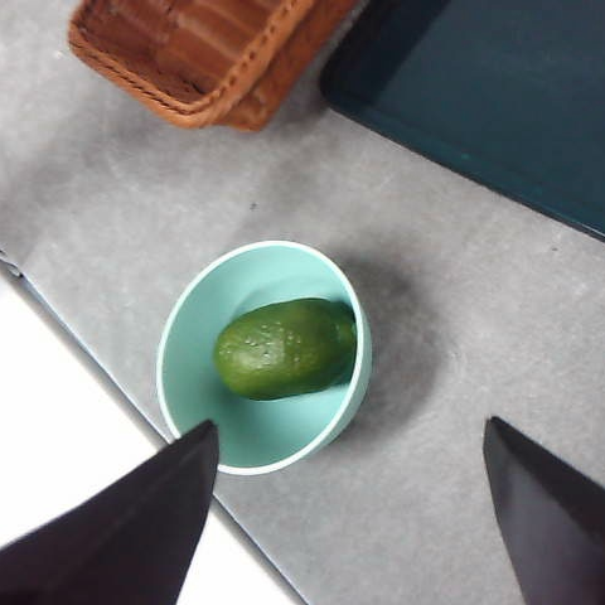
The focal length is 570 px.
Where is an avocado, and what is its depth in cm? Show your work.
Pixel: (288, 348)
Edge pixels: (277, 302), (293, 395)
Size in pixels = √((293 − 277)² + (395 − 302)²) = 94 px
Real size ≈ 5.0 cm
Distance from the camera = focal length × real size ÷ size in pixels = 570 × 5.0 ÷ 94 = 30.3 cm
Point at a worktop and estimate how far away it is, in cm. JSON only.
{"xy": [530, 340], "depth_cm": 29.3}
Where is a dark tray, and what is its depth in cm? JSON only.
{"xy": [569, 114], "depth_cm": 31.7}
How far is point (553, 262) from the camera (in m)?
0.30
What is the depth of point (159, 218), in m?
0.42
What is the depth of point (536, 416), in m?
0.28
